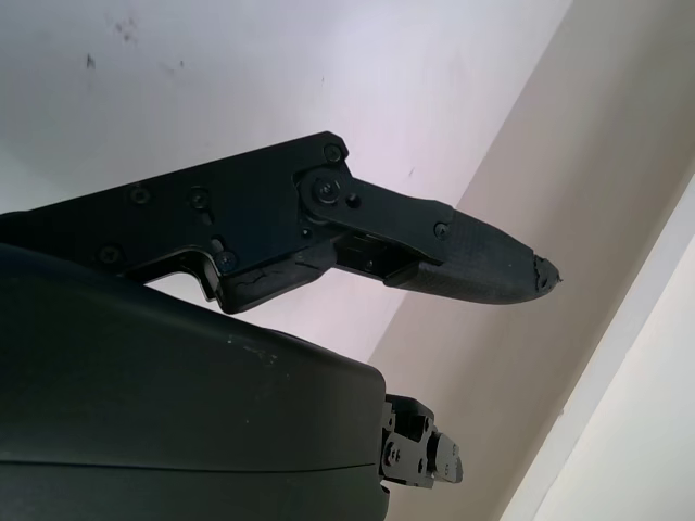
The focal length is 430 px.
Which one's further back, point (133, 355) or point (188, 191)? point (188, 191)
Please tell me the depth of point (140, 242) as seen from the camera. 2.7 inches
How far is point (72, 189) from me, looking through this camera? 6.3 inches
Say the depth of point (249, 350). 2.6 inches
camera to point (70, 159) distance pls 6.1 inches
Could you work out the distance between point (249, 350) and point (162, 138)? 5.6 inches
